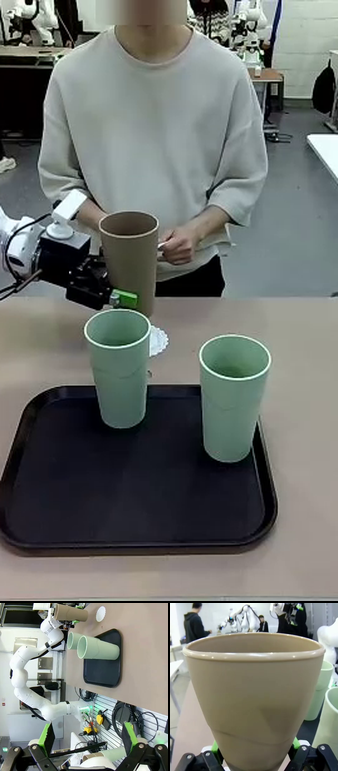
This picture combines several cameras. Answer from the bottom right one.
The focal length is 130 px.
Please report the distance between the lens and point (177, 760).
23 centimetres.
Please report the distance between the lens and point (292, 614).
58 centimetres.
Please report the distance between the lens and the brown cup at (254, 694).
5 centimetres.
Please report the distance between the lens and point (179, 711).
100 centimetres.
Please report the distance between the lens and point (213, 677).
5 centimetres.
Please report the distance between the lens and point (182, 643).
249 centimetres.
